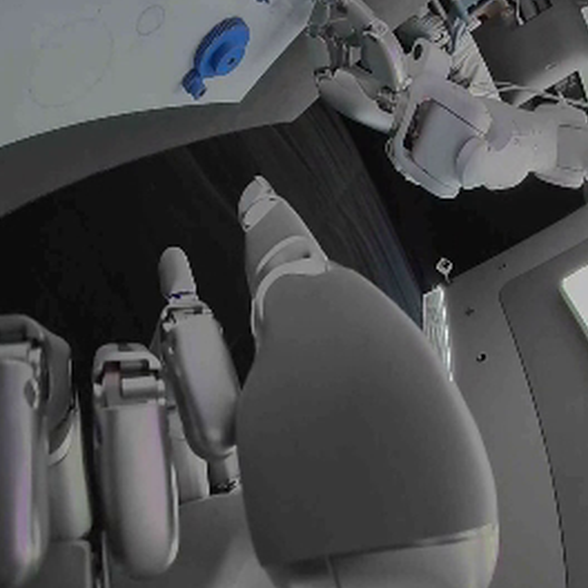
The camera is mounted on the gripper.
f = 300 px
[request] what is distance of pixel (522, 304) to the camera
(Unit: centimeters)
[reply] About 218.4 centimeters.
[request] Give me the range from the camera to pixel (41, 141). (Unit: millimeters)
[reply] Its depth is about 170 millimeters.
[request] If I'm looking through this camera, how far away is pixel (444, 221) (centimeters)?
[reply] Approximately 297.3 centimeters.
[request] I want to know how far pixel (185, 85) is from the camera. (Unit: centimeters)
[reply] The camera is 26.4 centimeters from pixel (185, 85).
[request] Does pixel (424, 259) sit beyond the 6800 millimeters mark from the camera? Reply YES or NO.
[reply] NO.
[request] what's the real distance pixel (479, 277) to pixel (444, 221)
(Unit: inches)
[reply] I'd say 23.4 inches.
